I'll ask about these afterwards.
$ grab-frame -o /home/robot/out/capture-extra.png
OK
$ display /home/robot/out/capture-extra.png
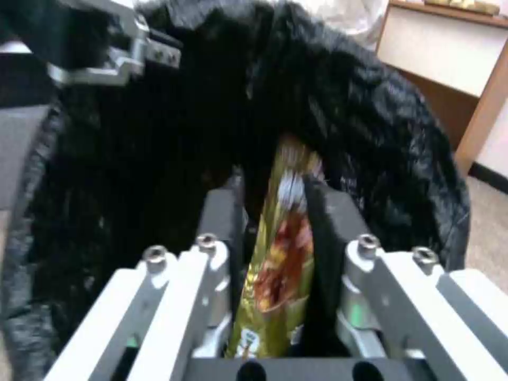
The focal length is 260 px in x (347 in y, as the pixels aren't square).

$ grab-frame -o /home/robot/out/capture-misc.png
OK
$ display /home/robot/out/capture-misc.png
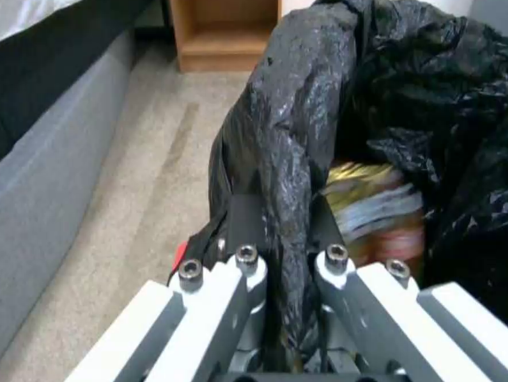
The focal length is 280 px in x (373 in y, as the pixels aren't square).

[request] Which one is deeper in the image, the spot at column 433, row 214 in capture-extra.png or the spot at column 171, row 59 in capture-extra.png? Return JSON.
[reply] {"result": "spot at column 171, row 59 in capture-extra.png"}
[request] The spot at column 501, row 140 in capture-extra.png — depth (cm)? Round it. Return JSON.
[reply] {"result_cm": 102}
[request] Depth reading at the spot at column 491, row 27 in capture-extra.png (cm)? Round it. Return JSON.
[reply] {"result_cm": 76}
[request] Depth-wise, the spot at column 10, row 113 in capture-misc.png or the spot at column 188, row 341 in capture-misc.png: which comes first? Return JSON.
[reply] {"result": "spot at column 188, row 341 in capture-misc.png"}
